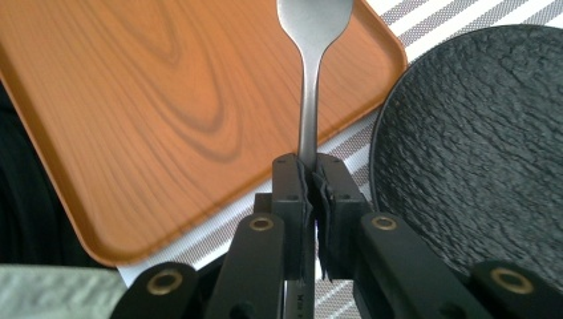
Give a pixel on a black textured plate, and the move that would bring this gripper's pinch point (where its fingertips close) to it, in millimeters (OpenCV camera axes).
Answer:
[478, 133], offset (131, -27, 90)

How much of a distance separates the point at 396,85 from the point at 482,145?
0.247 feet

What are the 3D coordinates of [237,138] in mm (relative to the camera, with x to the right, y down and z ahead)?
(-32, -16, 217)

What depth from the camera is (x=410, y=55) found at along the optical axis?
0.224m

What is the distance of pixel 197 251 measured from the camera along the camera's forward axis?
0.671ft

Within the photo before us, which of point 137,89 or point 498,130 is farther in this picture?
point 137,89

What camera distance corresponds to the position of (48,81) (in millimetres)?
232

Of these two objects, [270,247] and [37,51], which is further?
[37,51]

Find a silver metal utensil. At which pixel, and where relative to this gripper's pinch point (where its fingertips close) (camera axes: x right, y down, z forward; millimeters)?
(308,80), offset (1, -38, -7)

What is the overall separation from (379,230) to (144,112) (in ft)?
0.688

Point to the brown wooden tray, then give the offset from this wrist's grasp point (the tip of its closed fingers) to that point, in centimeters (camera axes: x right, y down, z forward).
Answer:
[133,100], offset (-12.5, -5.6, 11.4)

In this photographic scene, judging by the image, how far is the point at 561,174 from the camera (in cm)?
19.5

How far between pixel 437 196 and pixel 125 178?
22.4cm

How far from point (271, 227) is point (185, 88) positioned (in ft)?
0.612

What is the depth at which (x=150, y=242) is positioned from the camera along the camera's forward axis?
20.6 cm

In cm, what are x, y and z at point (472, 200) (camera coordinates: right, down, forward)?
(13.0, 2.7, 19.5)

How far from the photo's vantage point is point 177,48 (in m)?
0.234

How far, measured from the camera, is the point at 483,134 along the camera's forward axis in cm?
20.2

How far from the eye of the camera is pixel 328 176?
0.093 metres

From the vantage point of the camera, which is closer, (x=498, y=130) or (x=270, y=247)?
(x=270, y=247)
